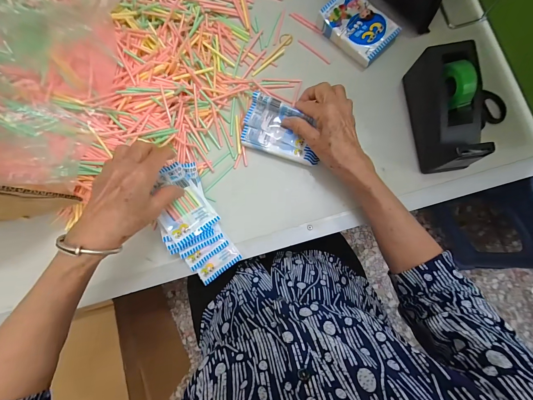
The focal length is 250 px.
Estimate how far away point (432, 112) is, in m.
0.300
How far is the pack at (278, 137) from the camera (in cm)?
36.2
